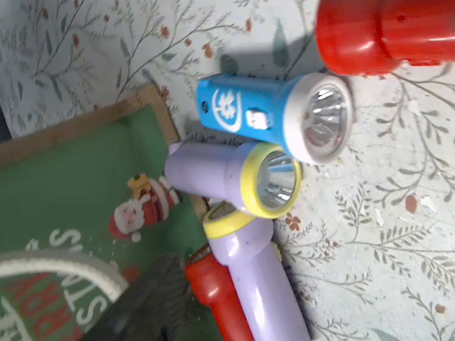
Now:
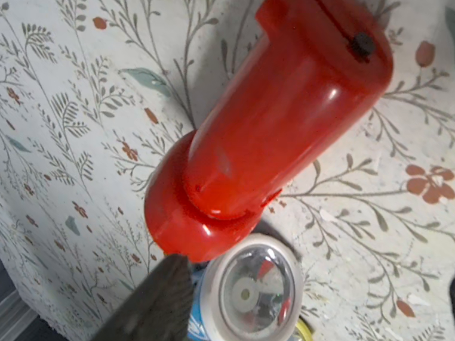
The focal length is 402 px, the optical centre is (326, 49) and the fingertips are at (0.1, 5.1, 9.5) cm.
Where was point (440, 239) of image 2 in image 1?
out of view
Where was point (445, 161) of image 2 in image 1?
out of view
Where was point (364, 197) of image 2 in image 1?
out of view
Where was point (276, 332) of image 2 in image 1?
[328, 154]
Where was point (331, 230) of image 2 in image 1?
[406, 118]
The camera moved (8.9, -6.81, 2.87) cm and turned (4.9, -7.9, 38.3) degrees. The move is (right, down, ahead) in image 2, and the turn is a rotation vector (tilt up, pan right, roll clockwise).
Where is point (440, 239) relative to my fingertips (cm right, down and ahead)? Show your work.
Match in image 1: out of view, so can't triangulate
Depth by eye ≈ 15.3 cm
Right of the camera ≈ 4.4 cm
Down from the camera ≈ 6.8 cm
Offset = (right, down, depth) - fingertips = (4.4, 6.8, 15.3) - (0.1, 5.1, 9.5) = (4.3, 1.7, 5.8) cm
Would the fingertips close on that exact spot? no
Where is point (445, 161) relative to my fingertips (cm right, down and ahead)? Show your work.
Match in image 1: out of view, so can't triangulate
Depth by eye ≈ 13.4 cm
Right of the camera ≈ 4.0 cm
Down from the camera ≈ 3.5 cm
Offset = (right, down, depth) - fingertips = (4.0, 3.5, 13.4) - (0.1, 5.1, 9.5) = (3.9, -1.6, 3.9) cm
Would the fingertips close on that exact spot? no
